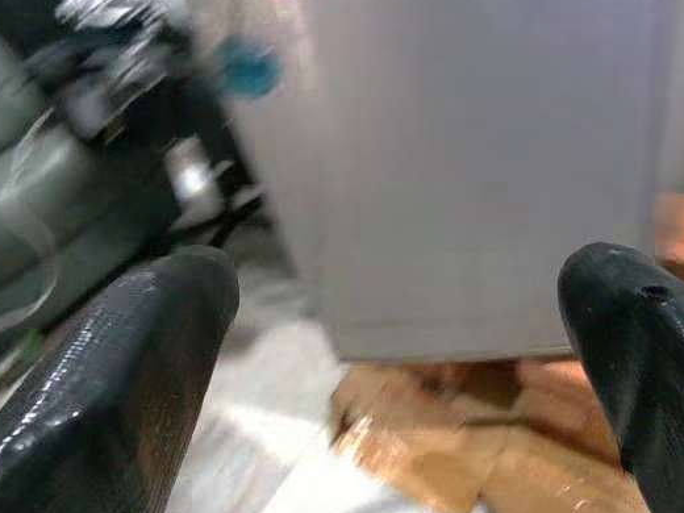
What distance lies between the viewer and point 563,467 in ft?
2.677

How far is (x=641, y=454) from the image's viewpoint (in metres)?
0.074

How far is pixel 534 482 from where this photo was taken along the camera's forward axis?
0.813 meters

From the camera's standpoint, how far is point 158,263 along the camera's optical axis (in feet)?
0.277

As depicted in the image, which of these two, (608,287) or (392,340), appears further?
(392,340)

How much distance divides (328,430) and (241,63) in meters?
0.683

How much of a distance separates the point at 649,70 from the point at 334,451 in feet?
2.509

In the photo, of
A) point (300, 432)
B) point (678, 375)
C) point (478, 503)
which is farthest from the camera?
point (300, 432)

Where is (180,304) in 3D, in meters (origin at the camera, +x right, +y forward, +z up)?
(-0.023, 0.078, -0.007)

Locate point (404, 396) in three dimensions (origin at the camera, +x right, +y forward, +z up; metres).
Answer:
(0.116, 0.995, -0.260)

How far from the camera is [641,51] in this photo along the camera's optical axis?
0.490 meters

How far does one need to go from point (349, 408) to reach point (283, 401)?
0.146 metres

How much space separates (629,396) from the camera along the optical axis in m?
0.077

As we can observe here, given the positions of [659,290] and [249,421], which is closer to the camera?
[659,290]

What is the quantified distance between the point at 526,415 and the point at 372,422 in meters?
0.269

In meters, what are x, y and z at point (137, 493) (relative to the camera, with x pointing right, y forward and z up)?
(-0.025, 0.067, -0.029)

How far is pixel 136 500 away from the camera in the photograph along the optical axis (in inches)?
2.66

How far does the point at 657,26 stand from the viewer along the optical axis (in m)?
0.471

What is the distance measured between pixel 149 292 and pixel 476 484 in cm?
87.2

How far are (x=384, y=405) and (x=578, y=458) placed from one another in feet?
1.105

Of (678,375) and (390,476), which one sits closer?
(678,375)

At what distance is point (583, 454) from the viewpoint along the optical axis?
0.823 metres

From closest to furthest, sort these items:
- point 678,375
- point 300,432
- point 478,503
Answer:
1. point 678,375
2. point 478,503
3. point 300,432
